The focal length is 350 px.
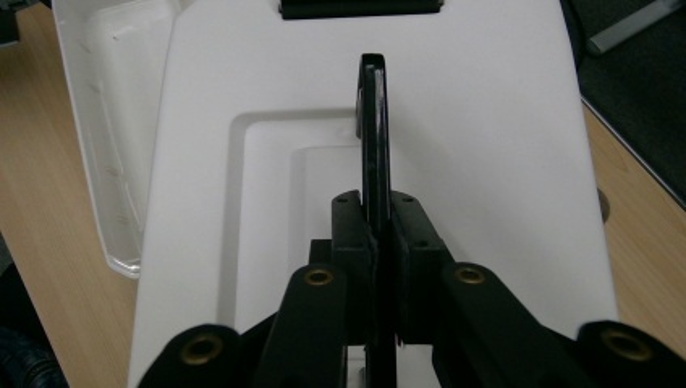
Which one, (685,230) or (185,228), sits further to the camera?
(685,230)

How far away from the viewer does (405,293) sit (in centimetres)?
7.6

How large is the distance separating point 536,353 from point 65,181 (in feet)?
1.464

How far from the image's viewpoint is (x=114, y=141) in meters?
0.357

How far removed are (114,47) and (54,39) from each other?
0.280ft

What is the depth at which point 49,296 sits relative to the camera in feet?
1.084

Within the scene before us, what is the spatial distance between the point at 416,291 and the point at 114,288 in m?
0.356

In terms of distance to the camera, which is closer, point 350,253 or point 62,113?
point 350,253

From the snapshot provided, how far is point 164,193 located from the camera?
0.170 m

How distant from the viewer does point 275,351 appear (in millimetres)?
52

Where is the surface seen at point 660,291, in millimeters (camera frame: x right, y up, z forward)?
(318, -97, 348)

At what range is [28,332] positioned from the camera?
0.398 meters

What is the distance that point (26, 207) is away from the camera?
355 millimetres

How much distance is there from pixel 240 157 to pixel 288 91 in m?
0.042

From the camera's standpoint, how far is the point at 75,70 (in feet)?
1.102

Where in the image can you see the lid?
(484,122)

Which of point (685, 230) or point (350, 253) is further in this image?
point (685, 230)

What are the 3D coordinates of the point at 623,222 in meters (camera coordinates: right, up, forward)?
(0.297, -0.029, 0.367)
